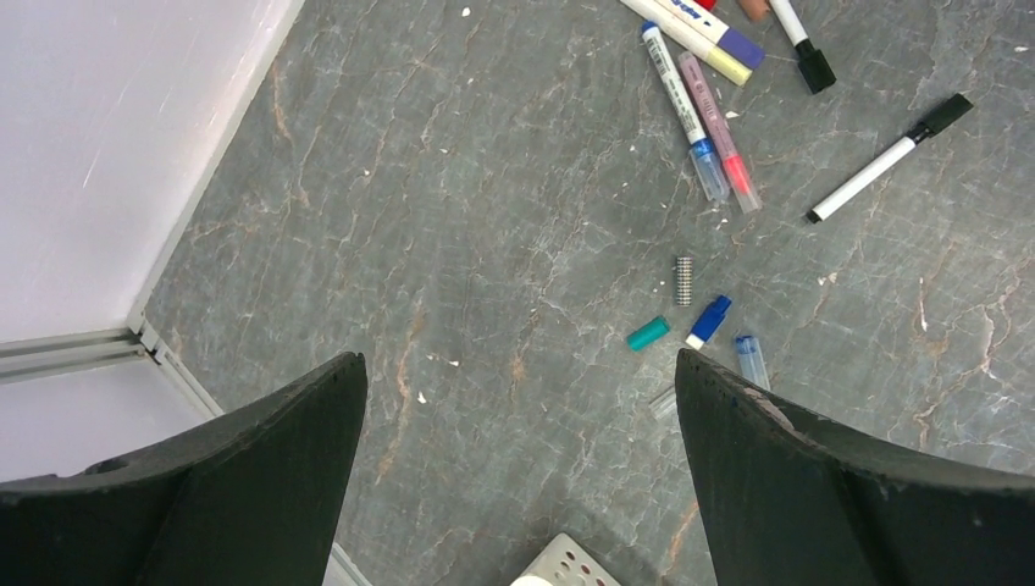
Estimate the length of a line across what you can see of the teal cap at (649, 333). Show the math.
True size ≈ 3.3 cm
Edges: (629, 347), (666, 322)
Size in pixels = sqrt((666 - 629)^2 + (347 - 322)^2) = 45 px
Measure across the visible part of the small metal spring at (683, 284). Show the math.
True size ≈ 3.5 cm
Edges: (683, 256), (683, 305)
Size in pixels = 305 - 256 = 49 px
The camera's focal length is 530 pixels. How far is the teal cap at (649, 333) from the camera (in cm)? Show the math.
Distance = focal length * true size / size in pixels = 530 * 3.3 / 45 = 38.9 cm
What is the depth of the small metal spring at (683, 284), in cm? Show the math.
Distance = focal length * true size / size in pixels = 530 * 3.5 / 49 = 37.9 cm
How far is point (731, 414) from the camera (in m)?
0.106
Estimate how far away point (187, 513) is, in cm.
7.0
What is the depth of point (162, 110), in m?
0.483
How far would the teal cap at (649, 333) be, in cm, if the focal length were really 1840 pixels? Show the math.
Distance = focal length * true size / size in pixels = 1840 * 3.3 / 45 = 134.9 cm
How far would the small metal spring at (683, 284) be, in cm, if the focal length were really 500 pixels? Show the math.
Distance = focal length * true size / size in pixels = 500 * 3.5 / 49 = 35.7 cm
